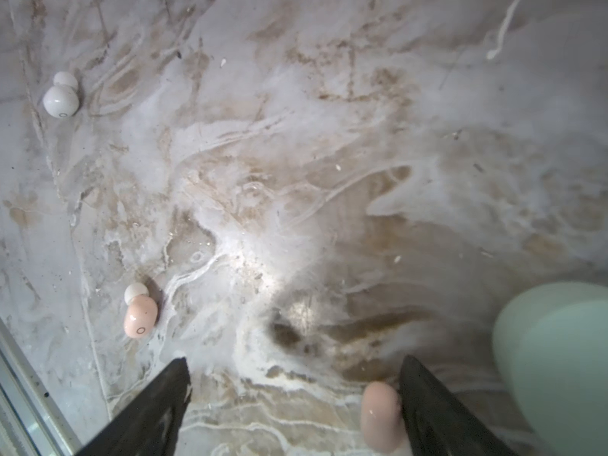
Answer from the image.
(1) How far are the gripper fingertips from the white earbud at x=59, y=99?
1) 5.2 inches 2) 3.3 inches 3) 8.1 inches
Solution: 3
